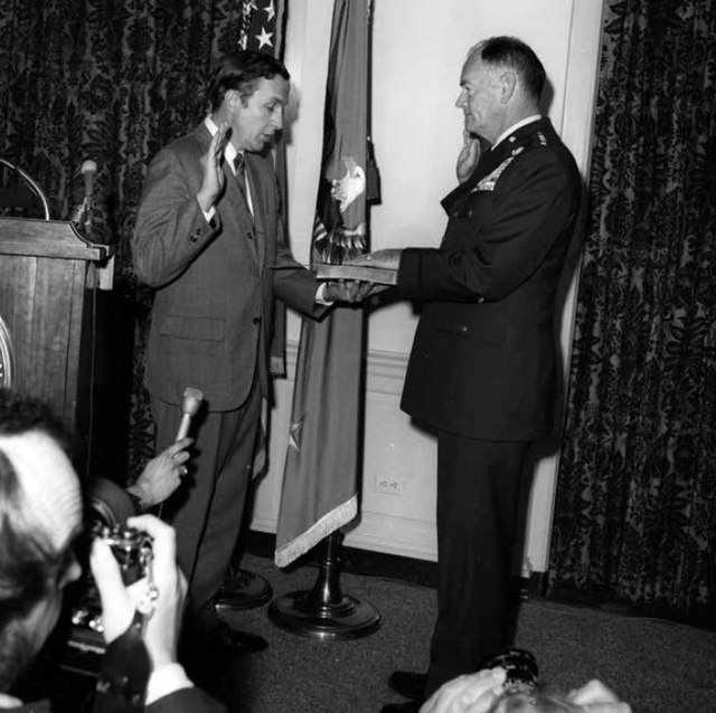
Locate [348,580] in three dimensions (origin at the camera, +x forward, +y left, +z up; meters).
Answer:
(3.83, 0.04, -0.85)

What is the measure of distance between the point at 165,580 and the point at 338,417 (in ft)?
7.91

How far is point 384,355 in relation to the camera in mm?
3795

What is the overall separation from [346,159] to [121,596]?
2580 millimetres

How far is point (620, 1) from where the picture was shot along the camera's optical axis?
11.2 feet

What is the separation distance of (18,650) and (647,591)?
2.97 m

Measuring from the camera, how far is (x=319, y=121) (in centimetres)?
383

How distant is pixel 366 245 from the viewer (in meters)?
3.43

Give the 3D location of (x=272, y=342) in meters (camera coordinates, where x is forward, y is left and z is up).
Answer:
(3.45, 0.29, 0.05)

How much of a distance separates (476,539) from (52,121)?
8.13ft

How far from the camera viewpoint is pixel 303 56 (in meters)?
3.81

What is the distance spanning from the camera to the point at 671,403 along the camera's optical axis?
3469 mm

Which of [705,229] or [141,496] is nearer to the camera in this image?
[141,496]

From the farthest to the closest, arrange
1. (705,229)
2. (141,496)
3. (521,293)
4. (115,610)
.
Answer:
1. (705,229)
2. (521,293)
3. (141,496)
4. (115,610)

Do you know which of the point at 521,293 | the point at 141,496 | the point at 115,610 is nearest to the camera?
the point at 115,610

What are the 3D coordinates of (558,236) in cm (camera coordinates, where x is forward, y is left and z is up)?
(265, -53, 32)

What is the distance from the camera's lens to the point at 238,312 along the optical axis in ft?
9.57

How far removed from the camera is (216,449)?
2.91 m

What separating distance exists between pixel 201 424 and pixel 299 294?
1.86ft

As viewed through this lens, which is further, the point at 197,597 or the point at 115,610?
the point at 197,597

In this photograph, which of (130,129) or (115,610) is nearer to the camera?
(115,610)

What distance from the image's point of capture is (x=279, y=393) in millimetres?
3994

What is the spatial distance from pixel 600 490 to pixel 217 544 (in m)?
1.40
